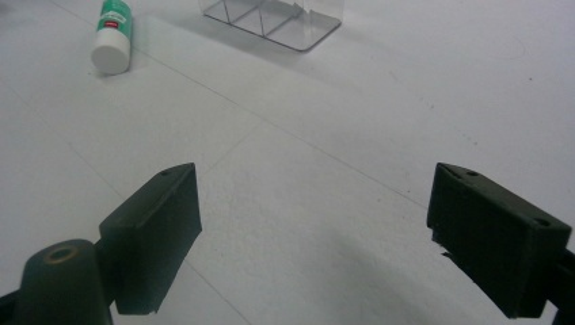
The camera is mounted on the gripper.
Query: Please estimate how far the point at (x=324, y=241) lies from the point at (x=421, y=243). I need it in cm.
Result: around 4.5 cm
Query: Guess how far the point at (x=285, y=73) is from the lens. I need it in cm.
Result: around 22.0 cm
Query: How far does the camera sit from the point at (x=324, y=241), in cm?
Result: around 14.3 cm
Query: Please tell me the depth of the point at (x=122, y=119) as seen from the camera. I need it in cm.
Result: around 20.4 cm
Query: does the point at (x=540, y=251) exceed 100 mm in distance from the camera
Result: no
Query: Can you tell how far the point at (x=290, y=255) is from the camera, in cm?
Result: around 14.0 cm
